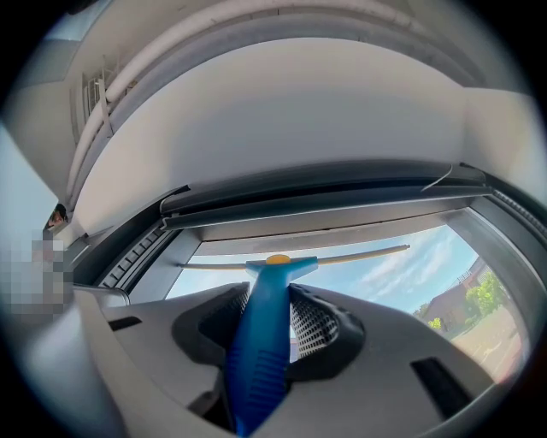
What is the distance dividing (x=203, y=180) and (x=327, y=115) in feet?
0.944

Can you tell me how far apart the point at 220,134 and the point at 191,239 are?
211mm

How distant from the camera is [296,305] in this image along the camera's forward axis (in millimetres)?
94

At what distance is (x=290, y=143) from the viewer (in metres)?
0.218

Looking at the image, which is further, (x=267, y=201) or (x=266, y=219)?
(x=266, y=219)

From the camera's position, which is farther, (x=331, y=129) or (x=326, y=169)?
(x=331, y=129)

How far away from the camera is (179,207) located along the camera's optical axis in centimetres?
17.9

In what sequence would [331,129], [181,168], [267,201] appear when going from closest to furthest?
1. [267,201]
2. [331,129]
3. [181,168]

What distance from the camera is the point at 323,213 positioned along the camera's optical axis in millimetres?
191

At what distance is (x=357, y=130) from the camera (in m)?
0.188

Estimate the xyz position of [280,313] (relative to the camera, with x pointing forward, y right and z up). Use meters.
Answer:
(0.081, 0.008, -0.066)

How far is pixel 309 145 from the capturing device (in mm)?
216

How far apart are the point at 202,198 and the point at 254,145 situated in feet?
0.463

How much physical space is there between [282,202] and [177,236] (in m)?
0.181

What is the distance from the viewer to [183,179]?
26.9cm

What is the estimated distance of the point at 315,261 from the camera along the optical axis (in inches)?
5.56

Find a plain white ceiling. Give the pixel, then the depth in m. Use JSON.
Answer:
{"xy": [282, 112], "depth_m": 0.189}

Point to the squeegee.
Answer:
(261, 343)

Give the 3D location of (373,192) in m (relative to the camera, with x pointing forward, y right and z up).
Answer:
(0.125, 0.121, 0.035)
